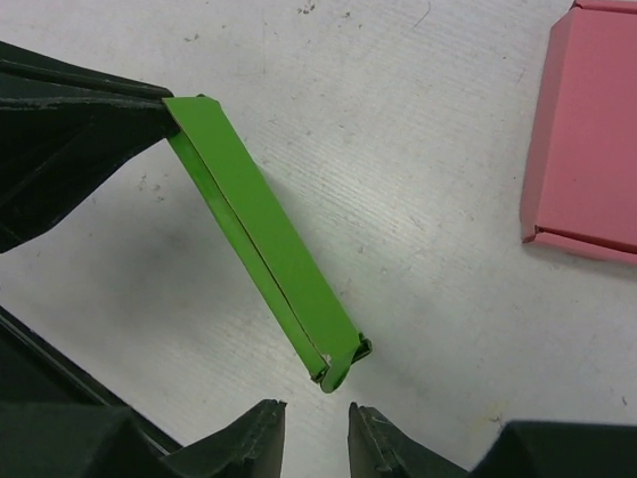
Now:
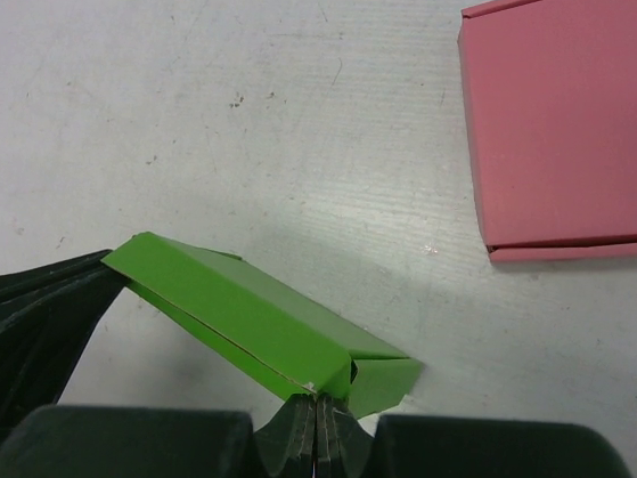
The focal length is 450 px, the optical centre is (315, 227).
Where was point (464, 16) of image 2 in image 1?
[576, 5]
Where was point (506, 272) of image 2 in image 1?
[531, 255]
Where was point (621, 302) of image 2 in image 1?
[622, 308]
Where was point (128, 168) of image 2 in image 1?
[160, 37]
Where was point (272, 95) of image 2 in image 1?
[348, 15]
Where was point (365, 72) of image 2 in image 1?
[451, 26]
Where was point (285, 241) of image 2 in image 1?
[323, 166]
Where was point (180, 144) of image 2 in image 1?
[230, 31]
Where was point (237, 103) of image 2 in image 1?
[307, 10]
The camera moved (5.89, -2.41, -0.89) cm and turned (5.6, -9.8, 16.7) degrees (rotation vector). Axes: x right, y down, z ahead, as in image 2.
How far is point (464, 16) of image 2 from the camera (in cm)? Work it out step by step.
Match in image 1: (576, 5)
Lens distortion: small
Corrected for the turn = (576, 5) rotated by (-5.6, 9.8, -16.7) degrees = (595, -42)
Shift in x = 595 - 464 = 131 px
Pixels from centre = 595 - 315 = 280 px
Depth = (focal length × move right - pixels from centre × move ahead) / shift = (450 × 5.89 - 280 × (-0.89)) / 131 = (2650.5 - (-249.2)) / 131 = 2899.7 / 131 = 22.1 cm
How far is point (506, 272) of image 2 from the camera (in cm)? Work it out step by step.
Match in image 1: (531, 255)
Lens distortion: small
Corrected for the turn = (531, 255) rotated by (-5.6, 9.8, -16.7) degrees = (641, 222)
Shift in x = 641 - 506 = 135 px
Pixels from centre = 641 - 315 = 326 px
Depth = (focal length × move right - pixels from centre × move ahead) / shift = (450 × 5.89 - 326 × (-0.89)) / 135 = (2650.5 - (-290.14)) / 135 = 2940.64 / 135 = 21.8 cm
